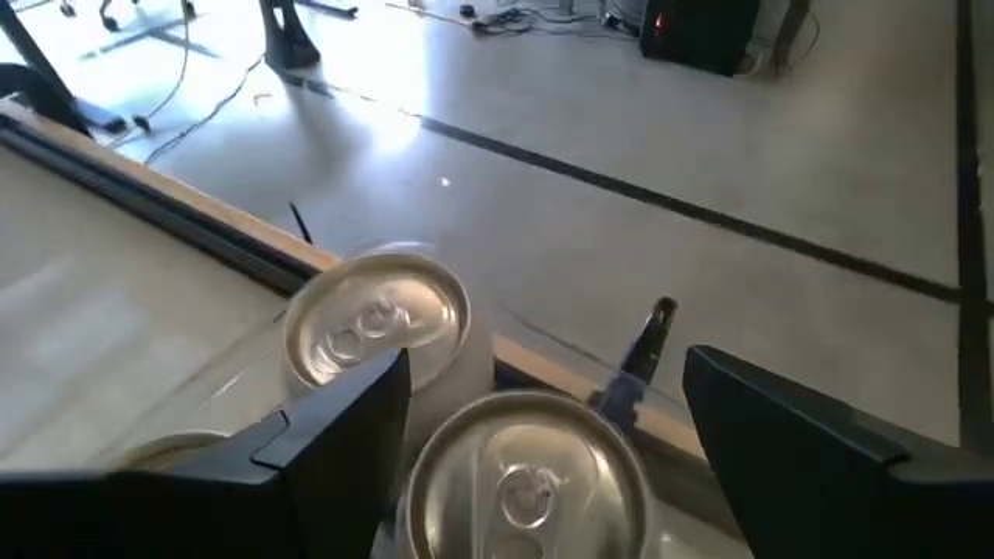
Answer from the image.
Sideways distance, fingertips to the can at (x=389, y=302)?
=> Roughly 46 mm left.
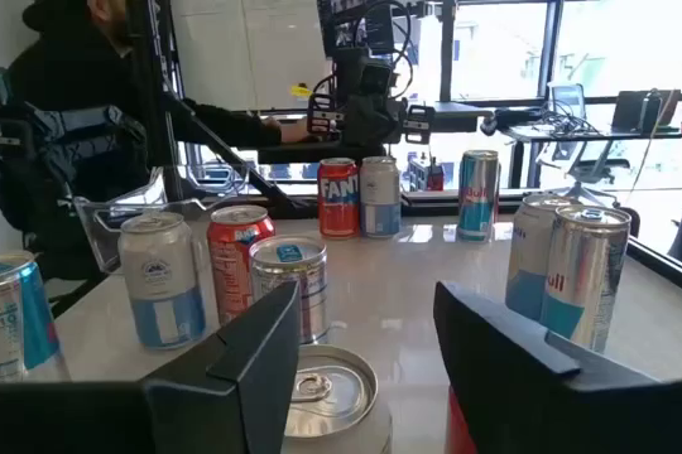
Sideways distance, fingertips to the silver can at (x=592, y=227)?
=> Roughly 186 mm right.
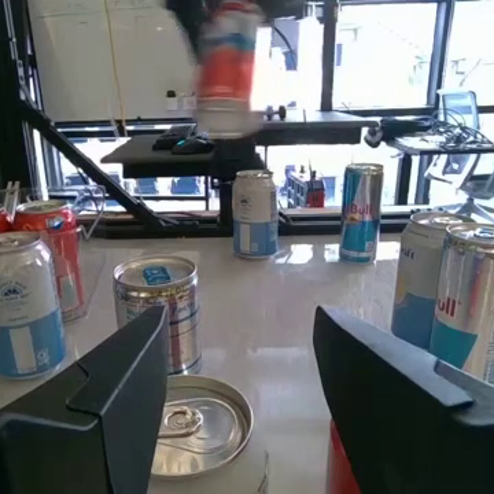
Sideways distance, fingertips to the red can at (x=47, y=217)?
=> Roughly 171 mm left.
